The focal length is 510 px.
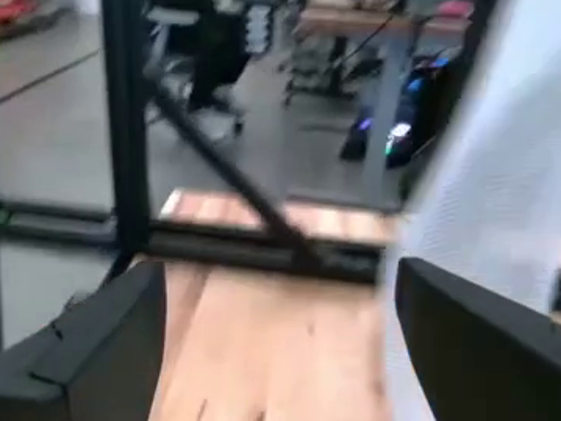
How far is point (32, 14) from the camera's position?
410.7cm

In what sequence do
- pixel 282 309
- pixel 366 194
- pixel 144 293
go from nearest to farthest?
pixel 144 293
pixel 282 309
pixel 366 194

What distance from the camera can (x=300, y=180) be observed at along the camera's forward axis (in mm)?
2378

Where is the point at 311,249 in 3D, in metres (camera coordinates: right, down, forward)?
(0.035, 0.046, 0.603)

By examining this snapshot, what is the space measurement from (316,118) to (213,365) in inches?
108.16

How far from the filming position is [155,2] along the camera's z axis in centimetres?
223.7

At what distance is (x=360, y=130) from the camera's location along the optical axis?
270.3 cm

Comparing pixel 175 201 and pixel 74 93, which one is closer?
pixel 175 201

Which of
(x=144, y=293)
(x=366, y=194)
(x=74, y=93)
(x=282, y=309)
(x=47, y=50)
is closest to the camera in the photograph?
(x=144, y=293)

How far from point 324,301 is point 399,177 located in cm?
205.3

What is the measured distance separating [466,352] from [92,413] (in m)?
0.06

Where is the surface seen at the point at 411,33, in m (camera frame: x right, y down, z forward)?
(0.474, -0.643, 1.880)

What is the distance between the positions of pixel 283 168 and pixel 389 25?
86.0 centimetres

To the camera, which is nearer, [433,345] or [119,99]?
[433,345]

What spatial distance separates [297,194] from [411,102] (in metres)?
0.79

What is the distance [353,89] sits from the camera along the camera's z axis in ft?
10.83

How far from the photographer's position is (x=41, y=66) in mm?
3495

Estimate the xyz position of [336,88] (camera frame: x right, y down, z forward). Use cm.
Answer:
(35.6, -78.6, 329.8)

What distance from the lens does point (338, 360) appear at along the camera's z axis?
0.50 metres

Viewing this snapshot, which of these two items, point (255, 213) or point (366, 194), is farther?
point (366, 194)

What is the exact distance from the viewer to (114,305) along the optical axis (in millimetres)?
78

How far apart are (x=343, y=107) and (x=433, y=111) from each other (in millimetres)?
803

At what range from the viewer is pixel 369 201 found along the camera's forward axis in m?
2.27
